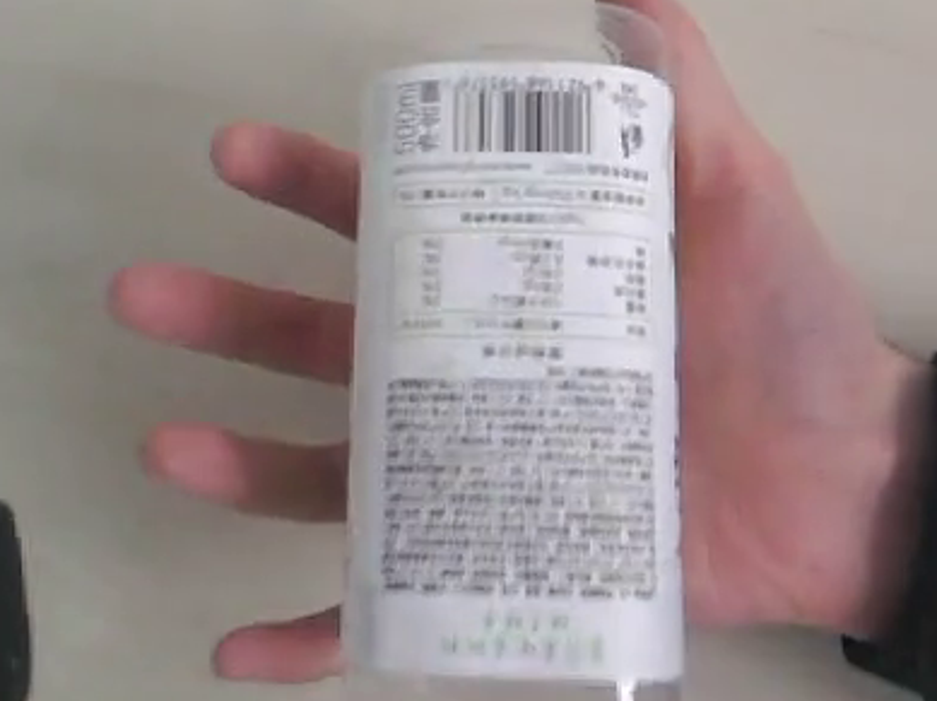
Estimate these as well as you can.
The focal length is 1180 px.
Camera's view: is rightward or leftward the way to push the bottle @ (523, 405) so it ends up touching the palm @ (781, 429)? Rightward
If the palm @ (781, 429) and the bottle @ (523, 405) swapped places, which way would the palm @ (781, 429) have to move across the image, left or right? Left
